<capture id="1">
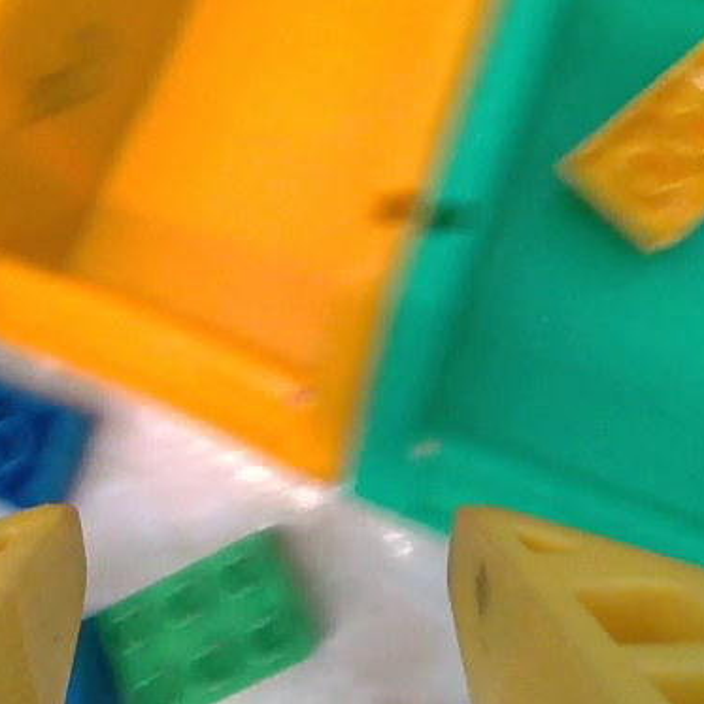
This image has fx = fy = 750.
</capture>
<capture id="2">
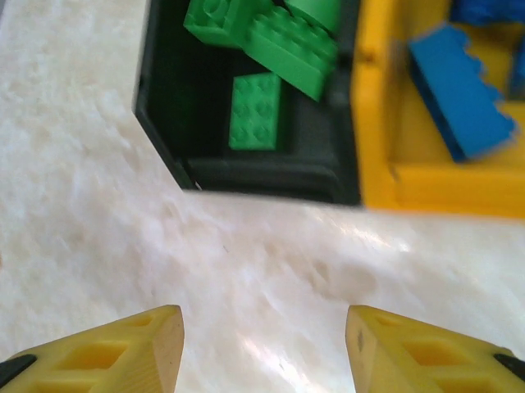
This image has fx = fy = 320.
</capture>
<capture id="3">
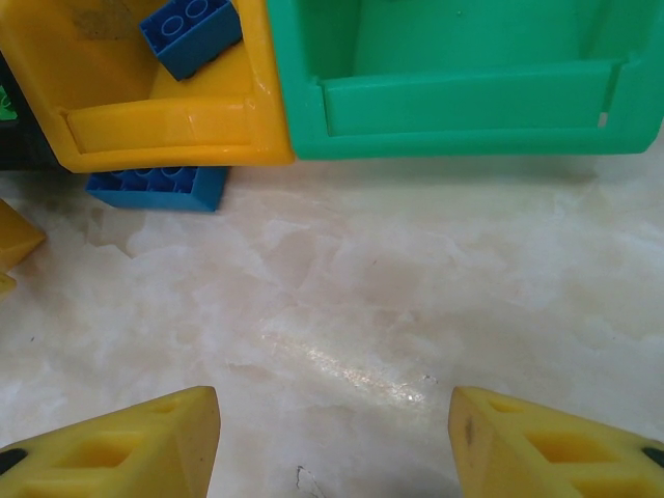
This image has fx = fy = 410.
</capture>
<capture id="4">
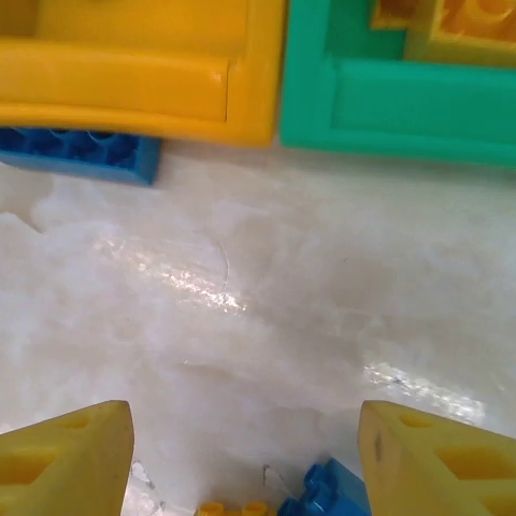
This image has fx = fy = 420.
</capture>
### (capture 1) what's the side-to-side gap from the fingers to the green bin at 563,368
Right 8.0 cm.

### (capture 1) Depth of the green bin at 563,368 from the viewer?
19.8 cm.

